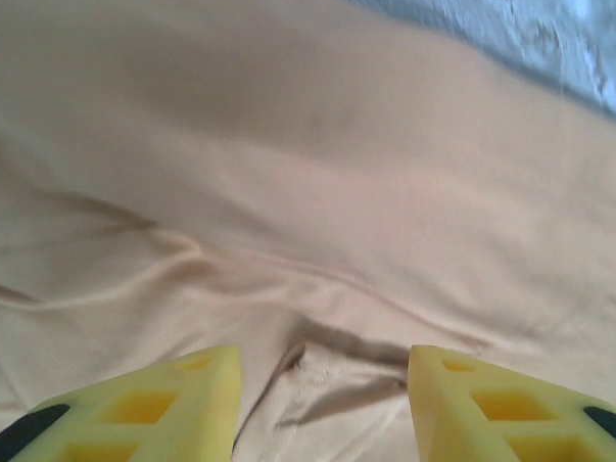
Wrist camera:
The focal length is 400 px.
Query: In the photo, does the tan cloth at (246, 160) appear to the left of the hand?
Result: Yes
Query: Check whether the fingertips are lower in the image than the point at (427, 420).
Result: No.
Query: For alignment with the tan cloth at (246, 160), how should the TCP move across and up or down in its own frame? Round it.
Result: 3 cm to the left, then 3 cm up.
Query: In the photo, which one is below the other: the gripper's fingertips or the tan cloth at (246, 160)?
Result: The gripper's fingertips.
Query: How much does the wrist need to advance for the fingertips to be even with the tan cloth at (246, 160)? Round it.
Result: About 5 cm.
